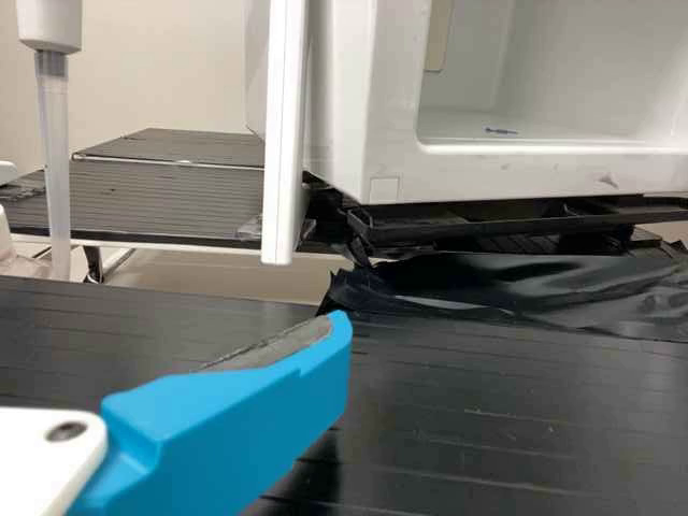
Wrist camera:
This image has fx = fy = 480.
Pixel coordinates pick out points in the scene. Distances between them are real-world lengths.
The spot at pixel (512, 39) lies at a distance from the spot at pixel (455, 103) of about 8.6 centimetres.
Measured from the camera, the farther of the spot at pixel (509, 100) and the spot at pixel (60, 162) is the spot at pixel (509, 100).
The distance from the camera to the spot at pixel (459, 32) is 53.2 centimetres.
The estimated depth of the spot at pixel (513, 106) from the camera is 52.5 centimetres.
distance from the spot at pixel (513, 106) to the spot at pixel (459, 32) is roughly 10.1 centimetres
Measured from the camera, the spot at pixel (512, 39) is 52.7 centimetres away.
